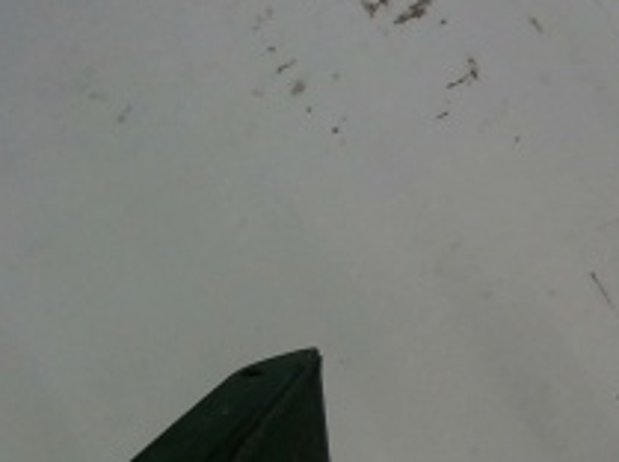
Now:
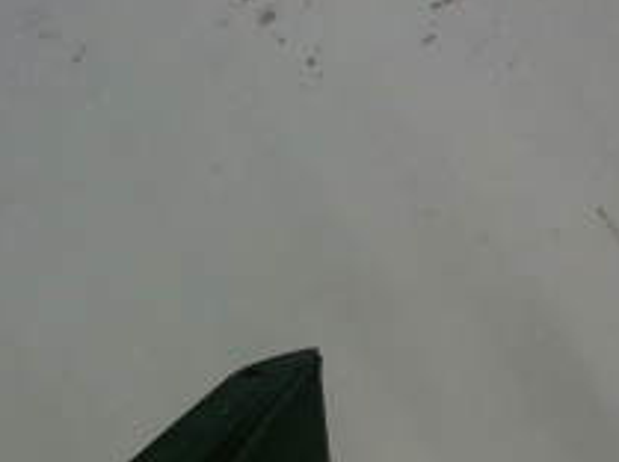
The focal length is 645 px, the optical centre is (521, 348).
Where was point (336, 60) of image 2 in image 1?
[358, 130]
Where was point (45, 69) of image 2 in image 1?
[92, 126]
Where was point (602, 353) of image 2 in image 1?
[590, 404]
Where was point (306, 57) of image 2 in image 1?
[331, 126]
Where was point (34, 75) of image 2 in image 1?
[81, 131]
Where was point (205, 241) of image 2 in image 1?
[230, 287]
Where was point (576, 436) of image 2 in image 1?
out of view
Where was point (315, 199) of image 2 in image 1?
[333, 254]
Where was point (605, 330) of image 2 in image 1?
[594, 382]
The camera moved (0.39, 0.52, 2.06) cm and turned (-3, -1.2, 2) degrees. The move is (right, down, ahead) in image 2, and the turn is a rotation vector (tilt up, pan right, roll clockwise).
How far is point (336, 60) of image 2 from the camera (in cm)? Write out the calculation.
Same point in image 1: (358, 130)
Lens distortion: small
Corrected for the turn = (358, 130) rotated by (3, 1.2, -2) degrees = (361, 99)
Parallax in y = 99 - 60 = 39 px
Pixels from centre = 99 - 348 = -249 px
Depth = (focal length * move down - pixels from centre * move ahead) / parallax = (645 * 0.52 - (-249) * 2.06) / 39 = (335.4 - (-512.94)) / 39 = 848.34 / 39 = 21.8 cm
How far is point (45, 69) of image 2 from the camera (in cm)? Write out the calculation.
Same point in image 1: (92, 126)
Lens distortion: small
Corrected for the turn = (92, 126) rotated by (3, 1.2, -2) degrees = (95, 106)
Parallax in x = 95 - 45 = 50 px
Pixels from centre = 95 - 521 = -426 px
Depth = (focal length * move right - pixels from centre * move ahead) / parallax = (645 * 0.39 - (-426) * 2.06) / 50 = (251.55 - (-877.56)) / 50 = 1129.11 / 50 = 22.6 cm
